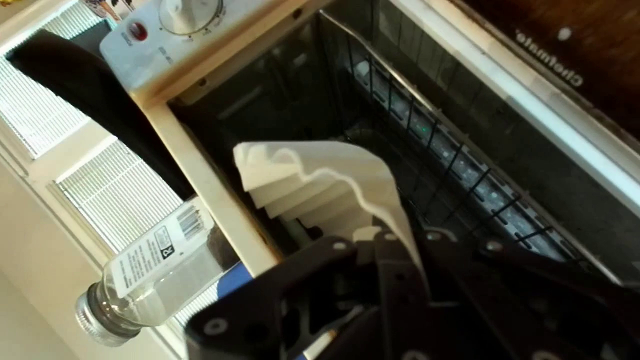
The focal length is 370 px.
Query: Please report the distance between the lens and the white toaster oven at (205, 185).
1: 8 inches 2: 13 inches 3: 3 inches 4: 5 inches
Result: 1: 8 inches
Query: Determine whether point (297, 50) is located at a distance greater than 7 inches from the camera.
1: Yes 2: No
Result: 1: Yes
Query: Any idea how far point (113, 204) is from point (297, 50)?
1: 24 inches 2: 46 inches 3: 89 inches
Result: 3: 89 inches
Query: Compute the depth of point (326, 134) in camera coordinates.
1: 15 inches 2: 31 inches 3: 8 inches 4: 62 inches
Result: 1: 15 inches
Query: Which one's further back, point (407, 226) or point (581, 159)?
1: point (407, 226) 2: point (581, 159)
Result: 2: point (581, 159)
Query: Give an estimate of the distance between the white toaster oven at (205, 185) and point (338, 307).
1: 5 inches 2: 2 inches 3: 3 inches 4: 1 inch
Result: 1: 5 inches
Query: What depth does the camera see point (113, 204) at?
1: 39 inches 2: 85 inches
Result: 2: 85 inches
